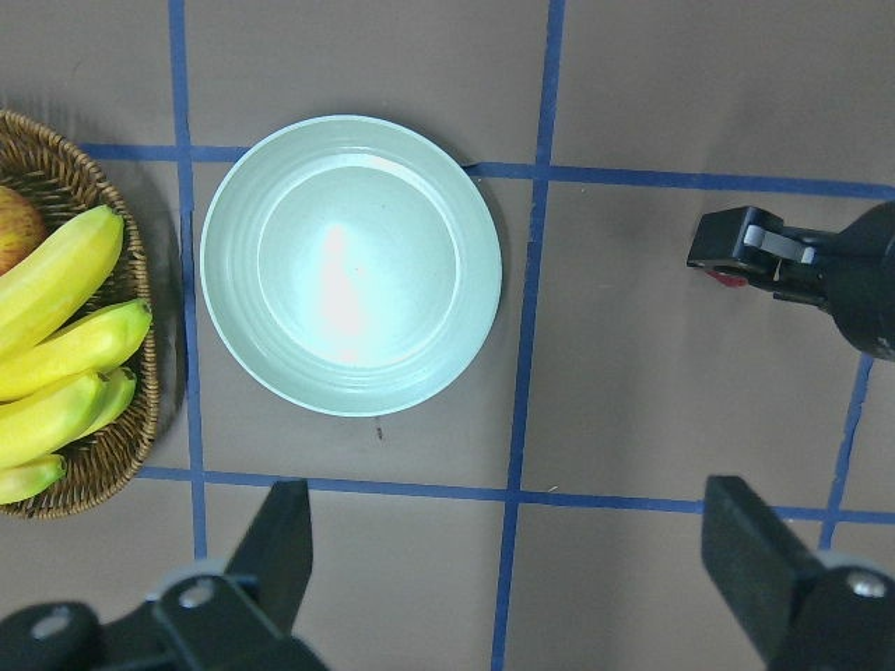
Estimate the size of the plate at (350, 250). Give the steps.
Real size ~ 19.7 cm
Opposite edges: (351, 116), (351, 415)
Size in pixels = 415 - 116 = 299 px
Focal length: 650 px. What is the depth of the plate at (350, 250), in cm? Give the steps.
Depth = focal length * real size / size in pixels = 650 * 19.7 / 299 = 42.8 cm
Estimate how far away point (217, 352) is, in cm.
46.8
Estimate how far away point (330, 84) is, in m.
0.421
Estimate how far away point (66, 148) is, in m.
0.397
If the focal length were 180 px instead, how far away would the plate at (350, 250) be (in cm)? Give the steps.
Depth = focal length * real size / size in pixels = 180 * 19.7 / 299 = 11.9 cm
